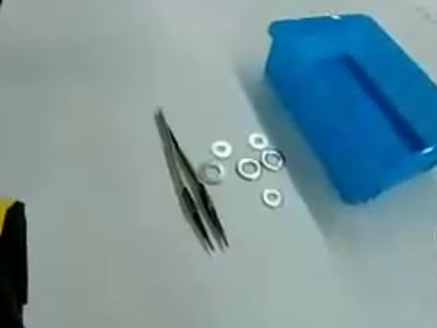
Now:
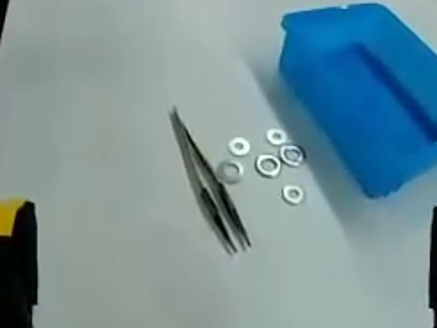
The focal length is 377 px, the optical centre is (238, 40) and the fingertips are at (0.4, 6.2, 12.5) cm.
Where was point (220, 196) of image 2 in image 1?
[200, 196]
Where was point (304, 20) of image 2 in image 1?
[292, 28]
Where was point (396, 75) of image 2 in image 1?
[381, 86]
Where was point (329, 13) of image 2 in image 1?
[318, 22]
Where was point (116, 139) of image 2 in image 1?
[103, 139]
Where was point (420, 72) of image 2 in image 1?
[403, 83]
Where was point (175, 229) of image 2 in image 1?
[159, 228]
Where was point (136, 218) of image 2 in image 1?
[122, 218]
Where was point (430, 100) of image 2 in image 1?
[413, 111]
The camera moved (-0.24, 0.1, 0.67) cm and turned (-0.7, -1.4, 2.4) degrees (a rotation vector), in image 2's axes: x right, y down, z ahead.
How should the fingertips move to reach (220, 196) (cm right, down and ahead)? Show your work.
Match in image 1: (200, 196)
Lens distortion: too large to triangulate
Depth by eye ≈ 23.3 cm
Right of the camera ≈ -1.2 cm
Down from the camera ≈ 10.3 cm
Offset = (right, down, depth) − fingertips = (-1.2, 10.3, 23.3) − (0.4, 6.2, 12.5) = (-1.6, 4.1, 10.8) cm
Between the fingers? no
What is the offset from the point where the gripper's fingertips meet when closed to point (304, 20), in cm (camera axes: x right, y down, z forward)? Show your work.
Match in image 1: (292, 28)
Lens distortion: small
Without the rotation = (292, 28) rotated by (0.7, 1.4, -2.4) degrees = (301, 21)
Parallax in x = 301 − 304 = -3 px, too small to triangulate
Depth by eye ≈ 32.8 cm
Right of the camera = (x − centre x) × depth / focal length = (304 − 238) × 32.8 / 377 = 5.7 cm
Down from the camera = (y − centre y) × depth / focal length = (20 − 40) × 32.8 / 377 = -1.7 cm
Offset = (right, down, depth) − fingertips = (5.7, -1.7, 32.8) − (0.4, 6.2, 12.5) = (5.3, -7.9, 20.3) cm
Between the fingers? no
